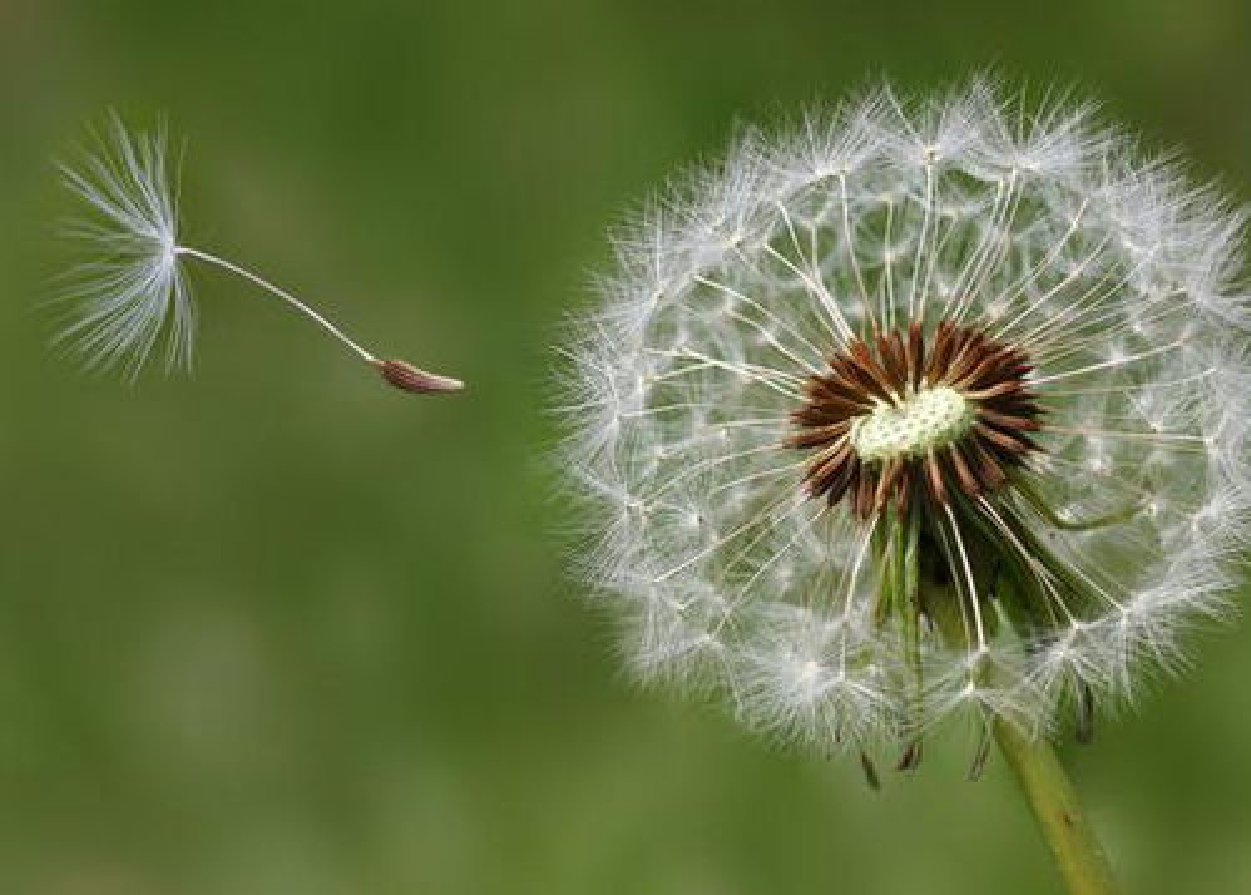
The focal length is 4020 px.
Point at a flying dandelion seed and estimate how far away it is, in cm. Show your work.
Pixel: (156, 266)
Edges: (66, 181), (432, 392)
Span in the image = sqrt((432 - 66)**2 + (392 - 181)**2) = 422 px
Actual span ~ 2.2 cm
Distance = focal length * actual span / span in the image = 4020 * 2.2 / 422 = 21.0 cm
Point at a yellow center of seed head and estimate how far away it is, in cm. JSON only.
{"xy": [911, 424], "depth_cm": 19.4}
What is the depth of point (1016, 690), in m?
0.192
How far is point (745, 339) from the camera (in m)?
0.210
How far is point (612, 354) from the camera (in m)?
0.211
